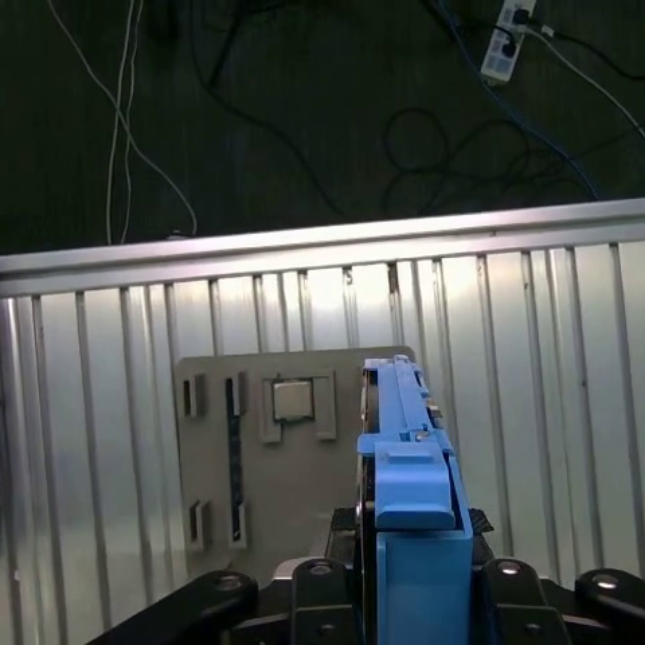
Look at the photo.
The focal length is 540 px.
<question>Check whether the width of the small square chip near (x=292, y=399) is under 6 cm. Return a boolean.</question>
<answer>true</answer>
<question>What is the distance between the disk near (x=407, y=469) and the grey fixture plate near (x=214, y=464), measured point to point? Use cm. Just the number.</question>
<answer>37.8</answer>
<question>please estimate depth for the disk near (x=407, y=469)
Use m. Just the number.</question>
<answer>0.123</answer>
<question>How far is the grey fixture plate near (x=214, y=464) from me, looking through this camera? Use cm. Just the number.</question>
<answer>46.1</answer>
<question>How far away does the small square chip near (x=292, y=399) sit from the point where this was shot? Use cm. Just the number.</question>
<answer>45.5</answer>
